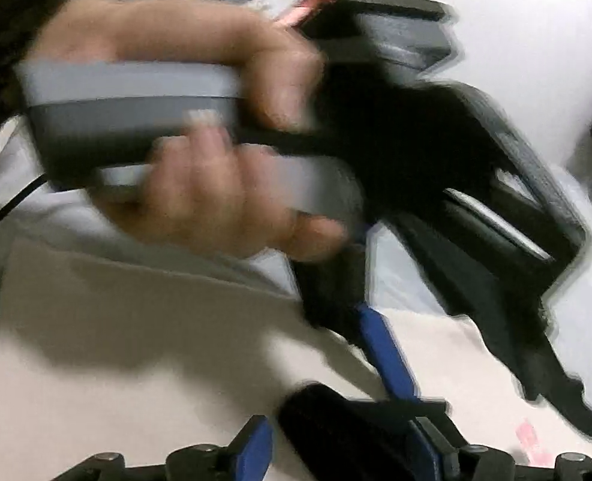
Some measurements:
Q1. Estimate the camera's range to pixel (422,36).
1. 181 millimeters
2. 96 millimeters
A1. 1

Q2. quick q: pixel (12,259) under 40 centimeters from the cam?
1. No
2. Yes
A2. 2

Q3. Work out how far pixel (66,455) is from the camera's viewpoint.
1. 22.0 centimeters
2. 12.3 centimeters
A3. 2

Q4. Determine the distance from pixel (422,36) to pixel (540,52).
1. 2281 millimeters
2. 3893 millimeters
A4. 1

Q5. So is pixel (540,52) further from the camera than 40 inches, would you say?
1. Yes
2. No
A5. 1

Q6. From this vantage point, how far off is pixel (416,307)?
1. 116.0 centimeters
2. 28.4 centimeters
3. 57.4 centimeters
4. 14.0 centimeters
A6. 2

